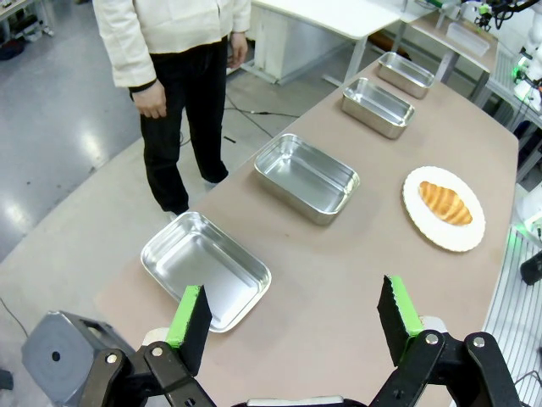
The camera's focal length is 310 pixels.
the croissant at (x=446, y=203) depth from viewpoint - 582 millimeters.
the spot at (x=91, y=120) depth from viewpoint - 1880 millimeters.
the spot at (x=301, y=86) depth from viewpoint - 2260 millimeters.
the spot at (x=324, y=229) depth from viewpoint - 563 millimeters.
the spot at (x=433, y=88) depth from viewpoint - 906 millimeters.
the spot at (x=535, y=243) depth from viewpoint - 771 millimeters.
